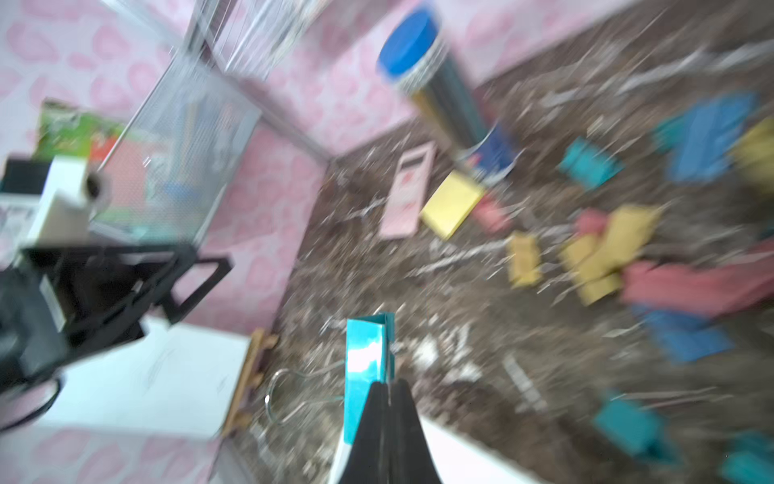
* **the teal clip @ (587,163) → the yellow clip @ (525,276) length:** 127 mm
* **the teal clip @ (587,163) distance to camera:** 284 mm
* **the yellow clip @ (525,276) tip-to-tip length:** 59 mm
